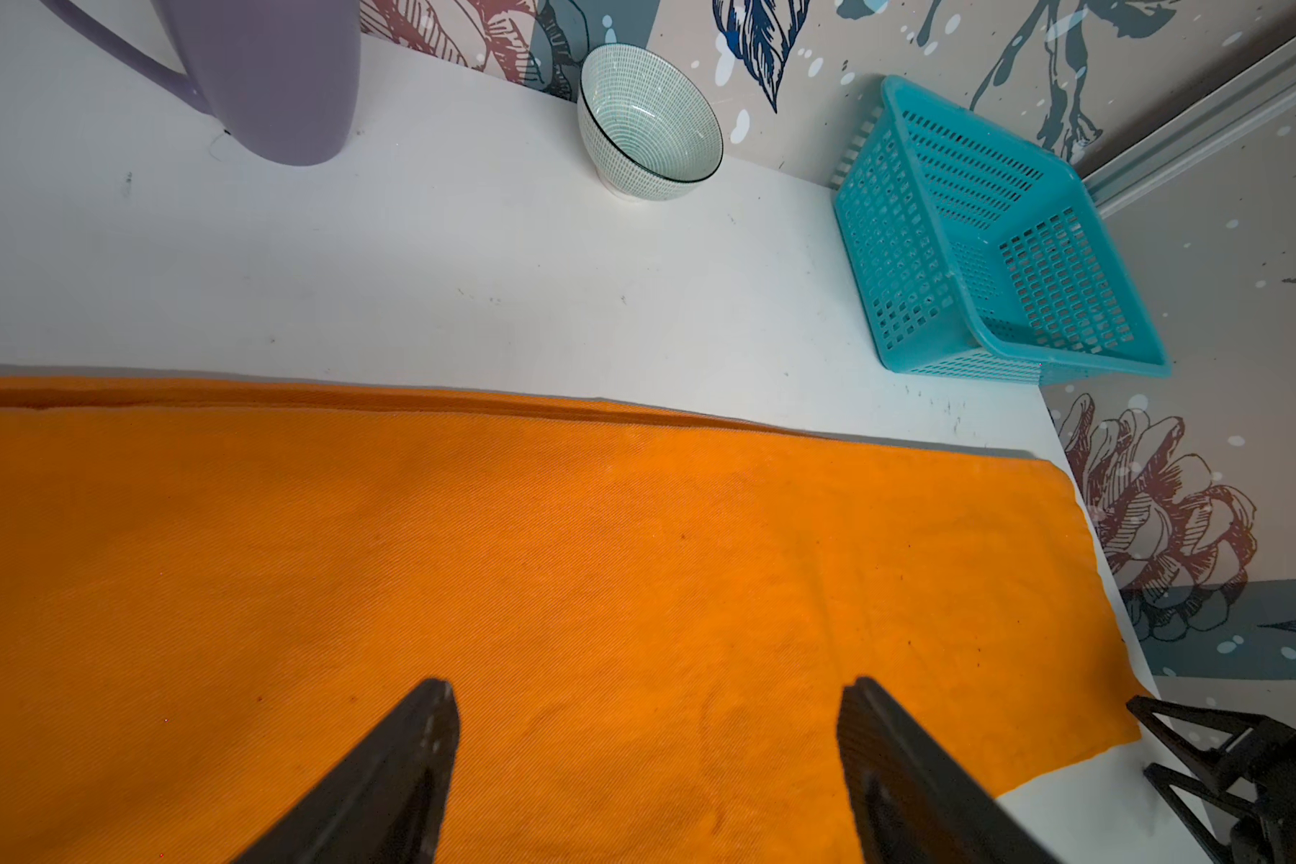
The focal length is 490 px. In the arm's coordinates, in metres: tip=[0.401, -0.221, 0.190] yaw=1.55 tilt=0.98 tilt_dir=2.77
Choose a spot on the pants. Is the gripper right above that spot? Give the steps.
Pants: pixel (495, 598)
Going straight down, the gripper lands at: (500, 674)
Gap right in the image ≈ -0.007 m
Gap up in the image ≈ 0.031 m
Image right, in the arm's axes = (cos(yaw), sin(yaw)) = (cos(1.55), sin(1.55)) = (0.021, 1.000)
Image up, in the arm's axes = (-sin(yaw), cos(yaw)) = (-1.000, 0.021)
Move = gap right × image right + gap up × image up = -0.007 × (0.021, 1.000) + 0.031 × (-1.000, 0.021) = (-0.031, -0.006) m
New position = tip + move = (0.401, -0.221) + (-0.031, -0.006) = (0.370, -0.227) m
Distance to move = √((-0.031)² + (-0.006)²) = 0.032 m
Lined up (within 0.02 m)? 0.032 ≥ 0.02, so no
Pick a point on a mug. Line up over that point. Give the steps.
Mug: pixel (270, 74)
Going straight down, the gripper lands at: (500, 674)
Gap right in the image ≈ -0.141 m
Gap up in the image ≈ 0.233 m
Image right, in the arm's axes = (cos(yaw), sin(yaw)) = (cos(1.55), sin(1.55)) = (0.021, 1.000)
Image up, in the arm's axes = (-sin(yaw), cos(yaw)) = (-1.000, 0.021)
Move = gap right × image right + gap up × image up = -0.141 × (0.021, 1.000) + 0.233 × (-1.000, 0.021) = (-0.236, -0.136) m
New position = tip + move = (0.401, -0.221) + (-0.236, -0.136) = (0.165, -0.357) m
Distance to move = √((-0.236)² + (-0.136)²) = 0.272 m
Lined up before the move (within 0.02 m)? 0.272 ≥ 0.02, so no
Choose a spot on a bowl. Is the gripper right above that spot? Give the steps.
Bowl: pixel (651, 127)
Going straight down, the gripper lands at: (500, 674)
Gap right in the image ≈ 0.066 m
Gap up in the image ≈ 0.361 m
Image right, in the arm's axes = (cos(yaw), sin(yaw)) = (cos(1.55), sin(1.55)) = (0.021, 1.000)
Image up, in the arm's axes = (-sin(yaw), cos(yaw)) = (-1.000, 0.021)
Move = gap right × image right + gap up × image up = 0.066 × (0.021, 1.000) + 0.361 × (-1.000, 0.021) = (-0.360, 0.074) m
New position = tip + move = (0.401, -0.221) + (-0.360, 0.074) = (0.041, -0.147) m
Distance to move = √((-0.360)² + 0.074²) = 0.368 m
Lined up (within 0.02 m)? 0.368 ≥ 0.02, so no
